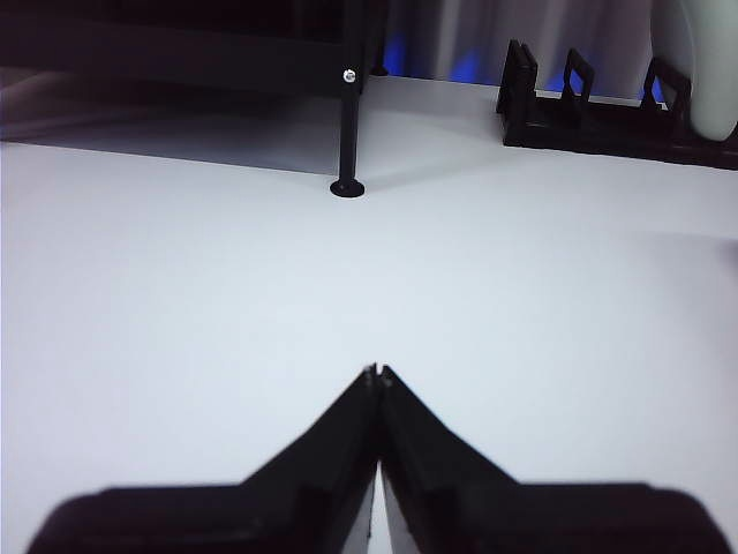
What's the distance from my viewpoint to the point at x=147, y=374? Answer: 26.0 cm
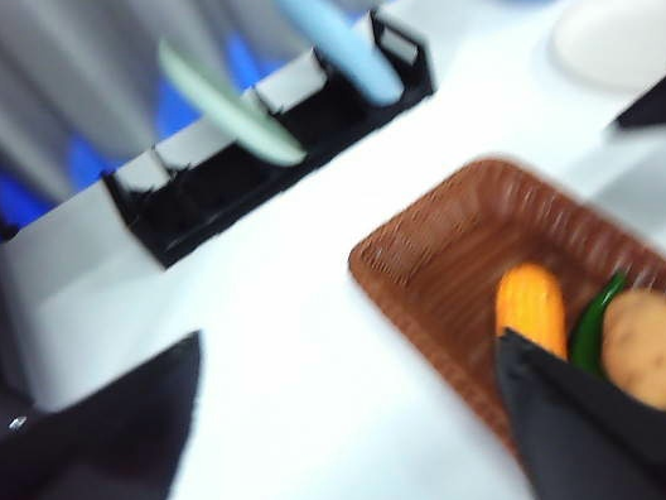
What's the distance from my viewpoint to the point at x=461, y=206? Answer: 56.3 cm
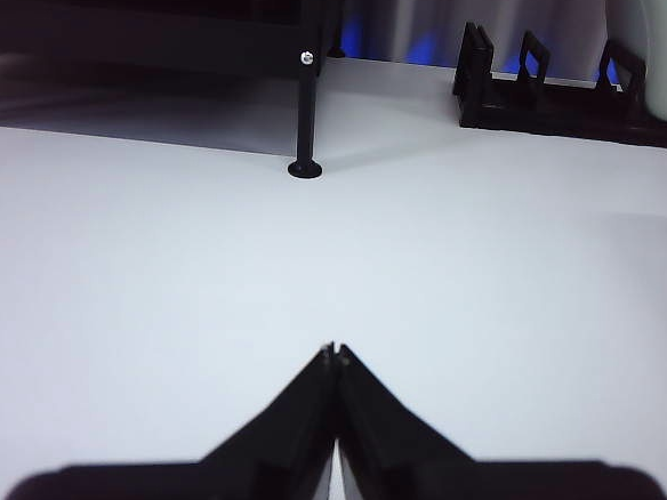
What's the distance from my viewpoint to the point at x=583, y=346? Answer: 28.7 cm
